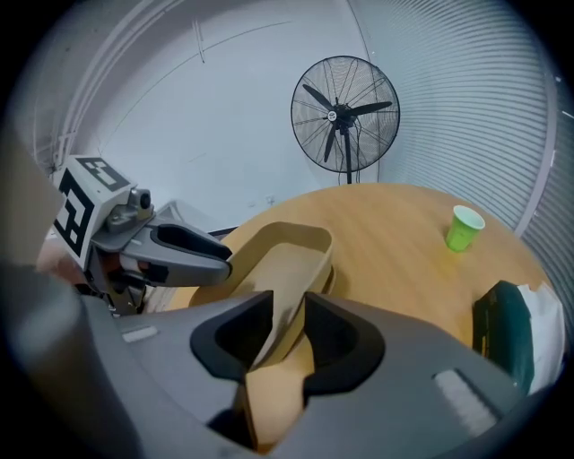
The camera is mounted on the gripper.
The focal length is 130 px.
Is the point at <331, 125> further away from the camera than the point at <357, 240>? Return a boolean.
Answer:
true
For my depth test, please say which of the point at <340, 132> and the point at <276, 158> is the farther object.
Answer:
the point at <276, 158>
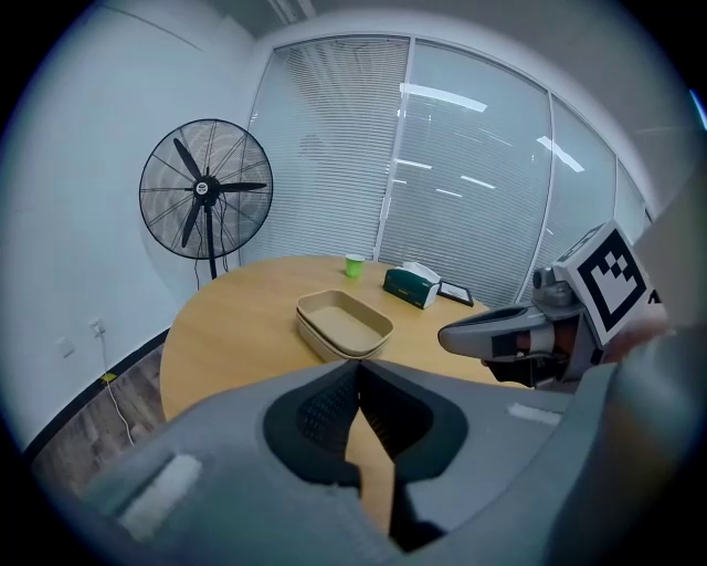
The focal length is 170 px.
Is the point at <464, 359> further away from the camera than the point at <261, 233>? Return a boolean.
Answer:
false
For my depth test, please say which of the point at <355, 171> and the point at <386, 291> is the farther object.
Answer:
the point at <355, 171>
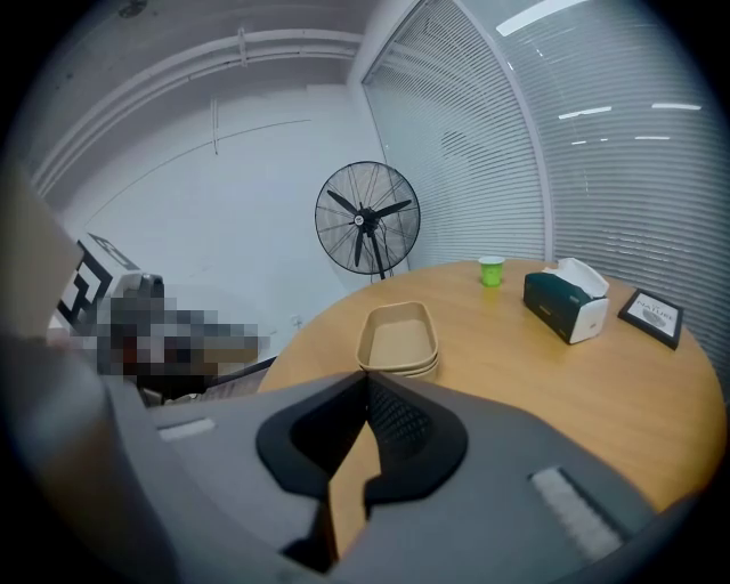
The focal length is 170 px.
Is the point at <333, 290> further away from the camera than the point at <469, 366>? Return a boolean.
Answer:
true
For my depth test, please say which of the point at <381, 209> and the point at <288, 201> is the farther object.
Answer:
the point at <288, 201>
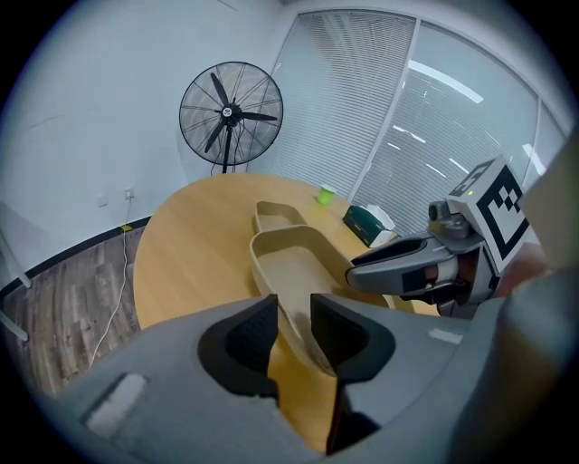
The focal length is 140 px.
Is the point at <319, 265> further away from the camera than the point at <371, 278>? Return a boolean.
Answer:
true
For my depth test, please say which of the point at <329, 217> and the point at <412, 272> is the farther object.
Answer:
the point at <329, 217>
